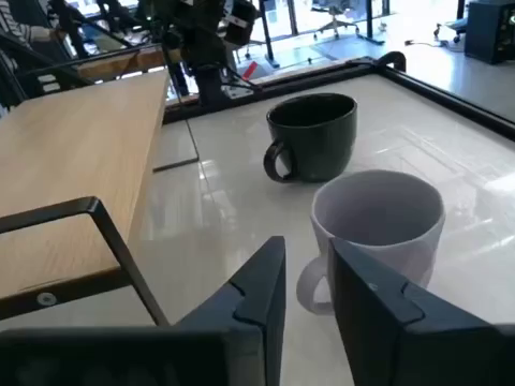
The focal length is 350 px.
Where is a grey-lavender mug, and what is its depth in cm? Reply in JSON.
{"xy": [379, 232], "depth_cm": 29.4}
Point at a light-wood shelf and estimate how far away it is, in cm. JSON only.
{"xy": [37, 161], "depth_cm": 27.8}
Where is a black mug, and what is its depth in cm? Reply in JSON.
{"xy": [313, 135], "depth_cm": 39.1}
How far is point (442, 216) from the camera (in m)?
0.221
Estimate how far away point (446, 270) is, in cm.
30.6
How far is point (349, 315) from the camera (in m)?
0.084
